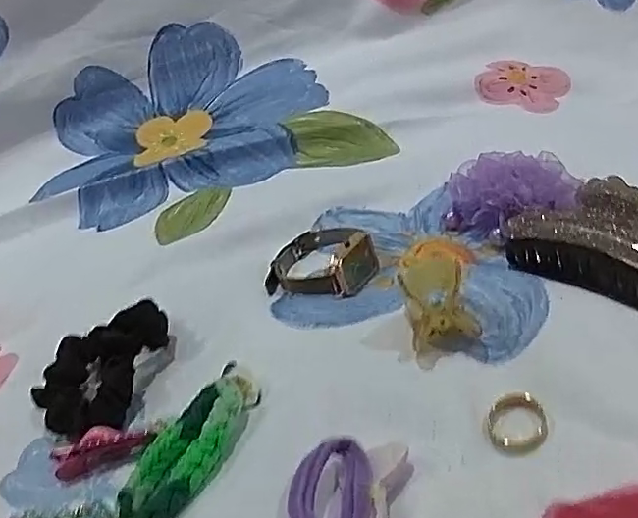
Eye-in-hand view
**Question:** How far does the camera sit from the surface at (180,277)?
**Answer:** The z-distance from the camera to the surface at (180,277) is 0.363m.

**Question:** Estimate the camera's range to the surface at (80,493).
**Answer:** The depth of the surface at (80,493) is 0.241m.

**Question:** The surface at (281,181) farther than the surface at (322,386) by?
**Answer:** The range offset of the surface at (281,181) beyond the surface at (322,386) is 0.181m.

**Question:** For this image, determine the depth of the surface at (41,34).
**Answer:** In this image, the depth of the surface at (41,34) is roughly 0.553m.

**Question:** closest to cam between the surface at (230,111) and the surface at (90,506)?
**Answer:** The nearer to the camera, of the surface at (230,111) and the surface at (90,506), is the surface at (90,506).

